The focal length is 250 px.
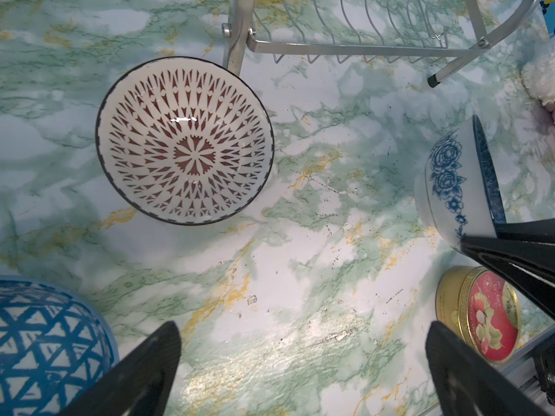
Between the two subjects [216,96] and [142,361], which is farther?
[216,96]

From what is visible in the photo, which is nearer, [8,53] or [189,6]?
[8,53]

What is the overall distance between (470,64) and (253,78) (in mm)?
398

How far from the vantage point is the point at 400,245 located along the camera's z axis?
30.2 cm

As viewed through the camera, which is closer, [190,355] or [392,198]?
[190,355]

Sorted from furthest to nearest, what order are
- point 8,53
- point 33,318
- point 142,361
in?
point 8,53, point 33,318, point 142,361

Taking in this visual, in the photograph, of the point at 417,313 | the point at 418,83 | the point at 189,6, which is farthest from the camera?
the point at 418,83

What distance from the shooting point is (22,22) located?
20.8cm

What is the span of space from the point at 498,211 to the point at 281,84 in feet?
0.751

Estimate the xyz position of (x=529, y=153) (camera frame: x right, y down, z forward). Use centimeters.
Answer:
(46.7, -9.4, 42.5)

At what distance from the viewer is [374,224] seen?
0.293m

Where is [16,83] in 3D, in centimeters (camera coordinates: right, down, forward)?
(-19.6, -8.9, 20.4)

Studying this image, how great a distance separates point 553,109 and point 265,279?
64.7 centimetres

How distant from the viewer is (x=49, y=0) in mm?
216

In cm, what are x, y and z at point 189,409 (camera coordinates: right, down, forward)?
(-6.7, 14.7, 21.6)

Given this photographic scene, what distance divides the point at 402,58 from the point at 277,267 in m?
0.329

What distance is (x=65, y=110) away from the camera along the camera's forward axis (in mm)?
211

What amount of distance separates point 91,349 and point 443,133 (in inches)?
17.75

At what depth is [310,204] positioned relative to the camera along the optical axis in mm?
270

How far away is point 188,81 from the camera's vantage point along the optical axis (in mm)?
201

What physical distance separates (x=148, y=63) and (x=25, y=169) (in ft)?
0.389

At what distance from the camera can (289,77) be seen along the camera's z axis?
280 millimetres

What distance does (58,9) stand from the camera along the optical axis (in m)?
0.217
